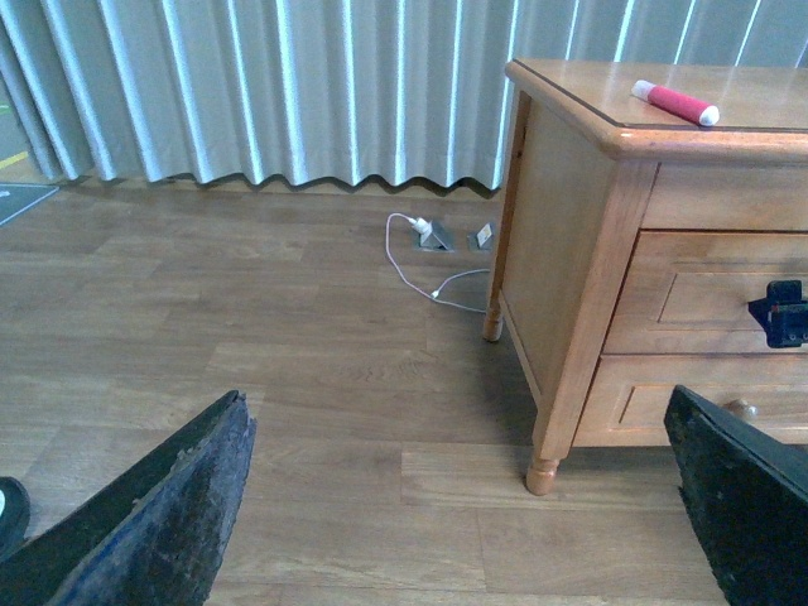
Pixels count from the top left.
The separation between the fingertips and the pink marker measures 438 millimeters.
